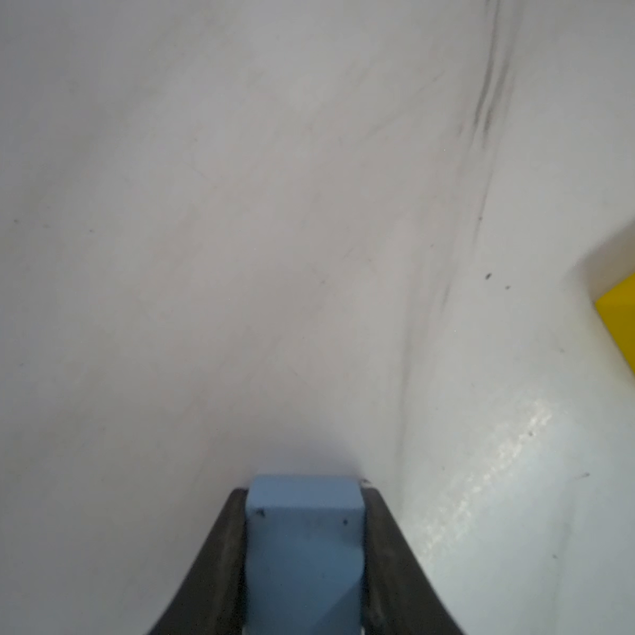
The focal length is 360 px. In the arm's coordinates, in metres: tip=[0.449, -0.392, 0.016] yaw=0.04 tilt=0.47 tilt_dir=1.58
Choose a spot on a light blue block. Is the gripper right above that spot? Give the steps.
Light blue block: pixel (306, 555)
Where the gripper would land: (305, 511)
Offset right in the picture ≈ 0.000 m
Offset up in the picture ≈ -0.003 m
Picture right, in the arm's axes = (cos(yaw), sin(yaw)) = (cos(0.04), sin(0.04)) = (0.999, 0.040)
Picture up, in the arm's axes = (-sin(yaw), cos(yaw)) = (-0.040, 0.999)
Move = offset right × picture right + offset up × picture up = 0.000 × (0.999, 0.040) + (-0.003) × (-0.040, 0.999) = (0.000, -0.003) m
Target = tip + move = (0.449, -0.392) + (0.000, -0.003) = (0.449, -0.395) m
Length of the move = √(0.000² + (-0.003)²) = 0.003 m
Lined up (within 0.02 m)? 0.003 < 0.02, so yes
